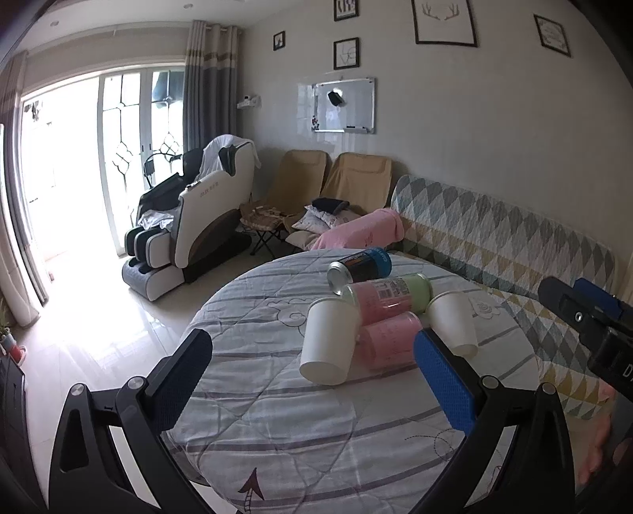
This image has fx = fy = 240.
The estimated depth of pixel column 482, row 286 from the camera is 1022 mm.
Going straight from pixel column 292, row 409 to pixel column 447, row 447 covers 167 mm.
From the lens, pixel column 249, row 465 is about 155 mm away.
